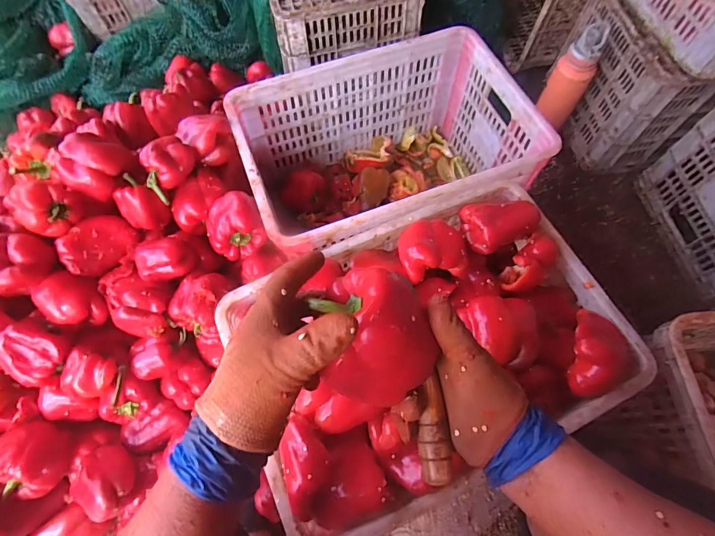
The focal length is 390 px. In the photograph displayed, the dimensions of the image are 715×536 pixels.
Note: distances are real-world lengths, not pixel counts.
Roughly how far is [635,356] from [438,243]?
297mm

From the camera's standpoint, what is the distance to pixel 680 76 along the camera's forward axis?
735 millimetres

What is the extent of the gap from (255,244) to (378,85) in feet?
1.443

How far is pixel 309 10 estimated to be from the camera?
2.719ft

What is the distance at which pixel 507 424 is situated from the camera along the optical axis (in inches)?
11.79

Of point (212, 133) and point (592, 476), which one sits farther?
point (212, 133)

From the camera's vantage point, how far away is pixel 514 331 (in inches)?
19.72

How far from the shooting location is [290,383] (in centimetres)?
24.0

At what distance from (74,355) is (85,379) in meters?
0.041

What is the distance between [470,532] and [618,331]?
433mm

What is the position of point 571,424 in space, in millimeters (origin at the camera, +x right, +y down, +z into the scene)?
(270, 198, 494)

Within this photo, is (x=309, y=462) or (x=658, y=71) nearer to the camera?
(x=309, y=462)

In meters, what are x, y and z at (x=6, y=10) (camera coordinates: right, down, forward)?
(-0.978, -0.718, 1.090)

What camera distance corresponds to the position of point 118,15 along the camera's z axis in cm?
105.8

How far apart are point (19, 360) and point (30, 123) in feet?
2.406

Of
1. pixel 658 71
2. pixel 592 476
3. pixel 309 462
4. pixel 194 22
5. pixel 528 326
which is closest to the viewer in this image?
pixel 592 476

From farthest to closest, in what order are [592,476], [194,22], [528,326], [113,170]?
1. [194,22]
2. [113,170]
3. [528,326]
4. [592,476]

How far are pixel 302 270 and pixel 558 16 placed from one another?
3.602 ft

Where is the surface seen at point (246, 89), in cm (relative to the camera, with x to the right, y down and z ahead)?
(-20.6, -33.1, 72.7)

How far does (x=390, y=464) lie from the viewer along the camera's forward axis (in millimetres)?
470

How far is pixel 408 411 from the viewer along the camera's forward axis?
309 millimetres

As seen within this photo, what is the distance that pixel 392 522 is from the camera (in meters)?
0.445

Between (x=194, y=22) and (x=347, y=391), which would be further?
(x=194, y=22)
